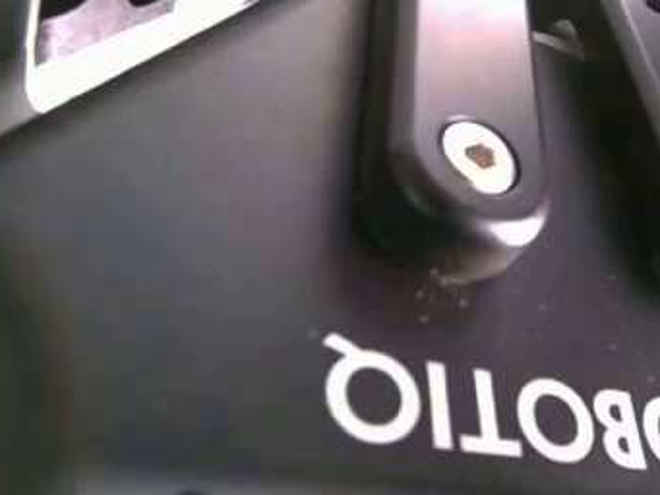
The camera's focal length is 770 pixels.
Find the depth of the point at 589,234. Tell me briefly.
Estimated at 8.2 cm.
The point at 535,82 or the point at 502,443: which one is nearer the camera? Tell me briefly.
That's the point at 502,443.
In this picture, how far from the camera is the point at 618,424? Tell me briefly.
Maybe 6.9 cm.
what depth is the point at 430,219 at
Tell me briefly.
I'd say 6.9 cm.
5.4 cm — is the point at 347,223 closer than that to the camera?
no
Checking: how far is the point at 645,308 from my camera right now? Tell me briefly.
The point at 645,308 sits about 7.8 cm away.
